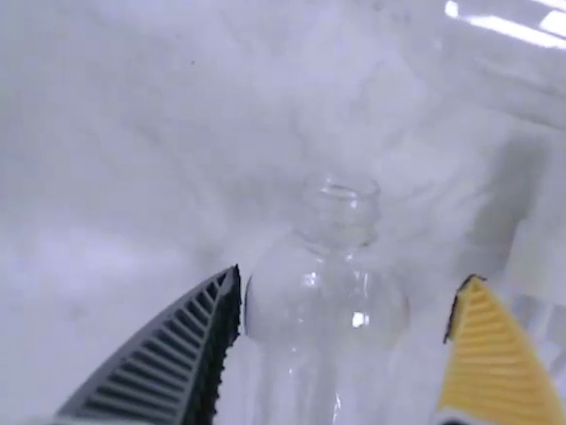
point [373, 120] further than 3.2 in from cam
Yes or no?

Yes.

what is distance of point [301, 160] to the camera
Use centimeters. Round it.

Approximately 12 cm.

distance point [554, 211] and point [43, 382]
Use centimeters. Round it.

Approximately 17 cm.

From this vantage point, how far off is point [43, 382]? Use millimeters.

144 mm from the camera.

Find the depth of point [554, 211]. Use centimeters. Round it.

13 cm from the camera.

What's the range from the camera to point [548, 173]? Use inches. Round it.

I'd say 5 in.

